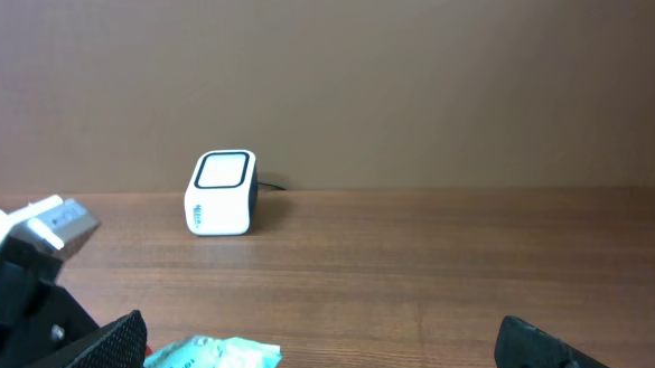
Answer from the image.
Operator: How far ahead of the fingertips is the white barcode scanner, measured along the gripper's pointing direction in millimetres? Digits only.
Robot: 379
Operator: Could you work out how far sideways the hand needs to shift to line up with the white barcode scanner in millimetres? Digits only. Count right as positive.
Robot: -139
